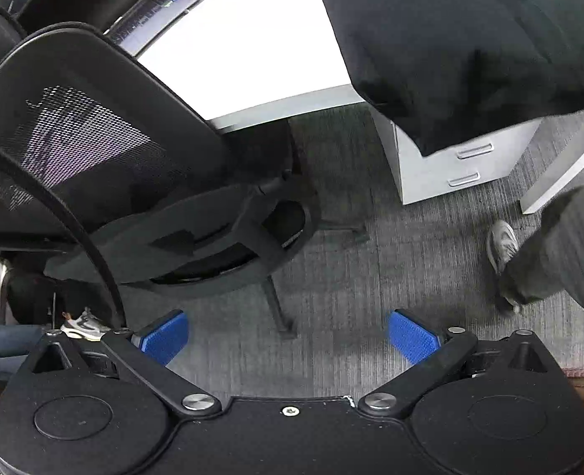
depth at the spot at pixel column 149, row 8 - 0.474 m
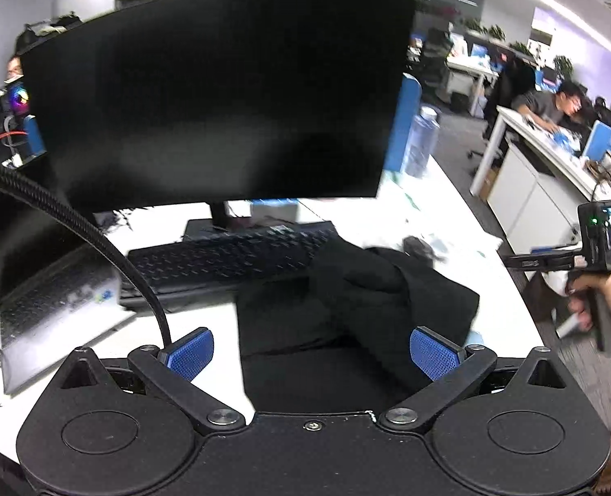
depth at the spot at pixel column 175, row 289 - 0.486 m
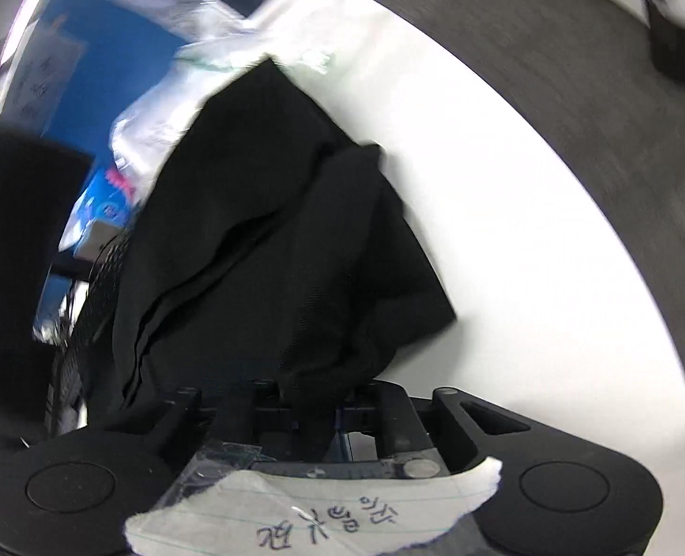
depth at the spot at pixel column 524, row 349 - 0.143 m
